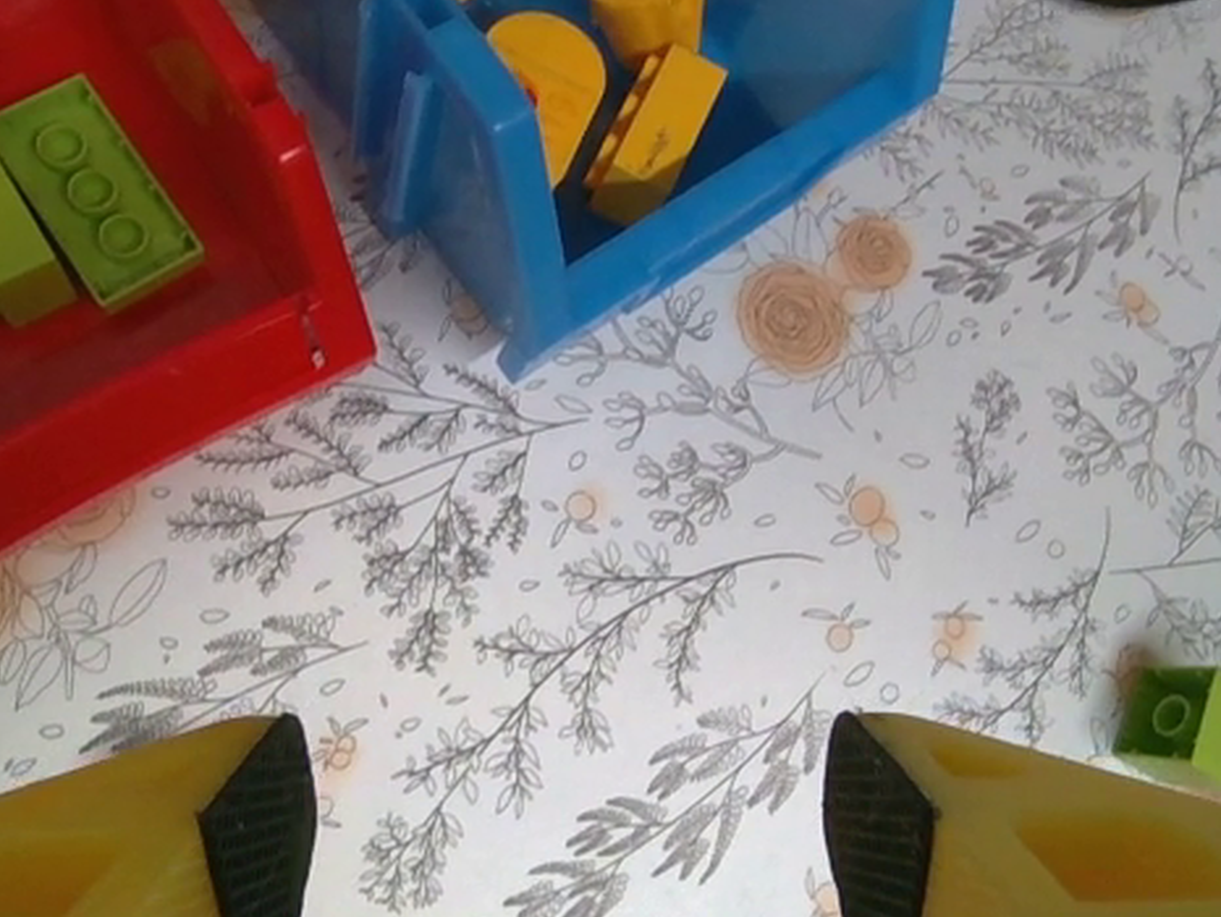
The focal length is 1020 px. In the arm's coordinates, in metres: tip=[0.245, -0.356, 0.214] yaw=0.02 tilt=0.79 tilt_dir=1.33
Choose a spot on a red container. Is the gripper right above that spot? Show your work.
Red container: pixel (200, 415)
Spot straight below the gripper: (390, 728)
Error right in the picture ≈ -0.052 m
Error up in the picture ≈ 0.076 m
Picture right, in the arm's axes = (cos(yaw), sin(yaw)) = (cos(0.02), sin(0.02)) = (1.000, 0.020)
Picture up, in the arm's axes = (-sin(yaw), cos(yaw)) = (-0.020, 1.000)
Move = error right · picture right + error up · picture up = -0.052 · (1.000, 0.020) + 0.076 · (-0.020, 1.000) = (-0.054, 0.075) m
Goal = tip + move = (0.245, -0.356) + (-0.054, 0.075) = (0.191, -0.281) m
Distance to move = √((-0.054)² + 0.075²) = 0.092 m
Lined up (within 0.02 m)? 0.092 ≥ 0.02, so no
